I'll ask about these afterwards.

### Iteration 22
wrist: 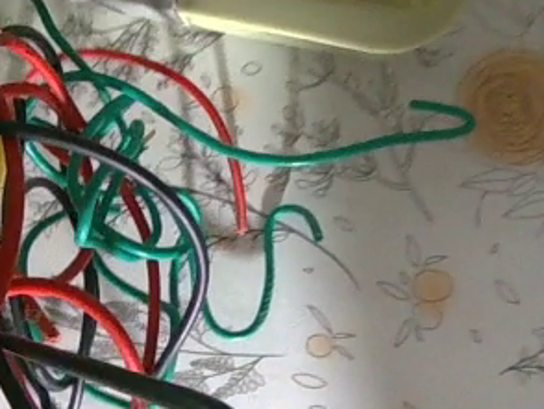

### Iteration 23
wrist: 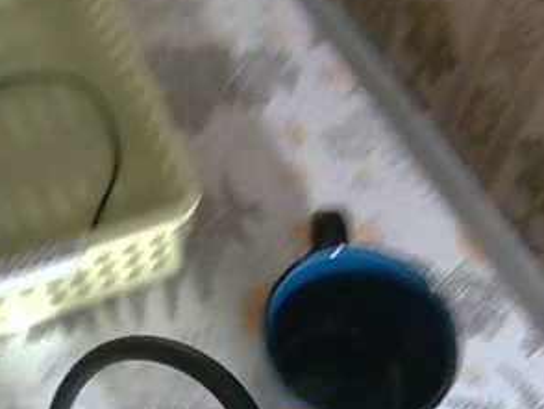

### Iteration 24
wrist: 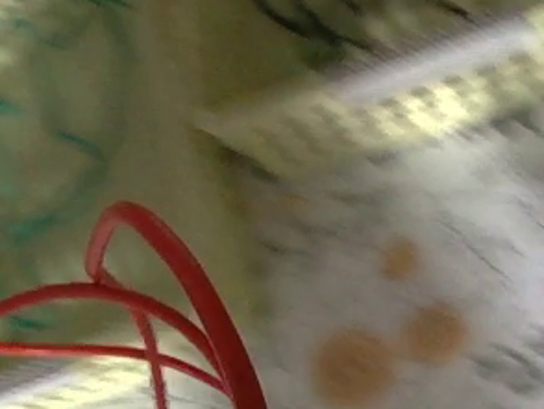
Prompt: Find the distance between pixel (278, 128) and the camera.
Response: 32.5 centimetres.

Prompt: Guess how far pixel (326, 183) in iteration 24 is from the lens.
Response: 37.2 centimetres.

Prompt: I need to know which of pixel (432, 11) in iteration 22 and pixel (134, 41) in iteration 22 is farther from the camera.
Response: Pixel (134, 41) in iteration 22.

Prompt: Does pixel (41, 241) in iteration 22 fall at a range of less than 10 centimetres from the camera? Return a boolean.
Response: False

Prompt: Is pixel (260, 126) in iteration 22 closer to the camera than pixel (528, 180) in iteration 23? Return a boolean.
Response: True

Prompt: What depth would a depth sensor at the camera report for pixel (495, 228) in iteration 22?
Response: 24.1 centimetres.

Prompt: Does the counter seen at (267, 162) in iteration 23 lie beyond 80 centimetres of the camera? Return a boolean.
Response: False

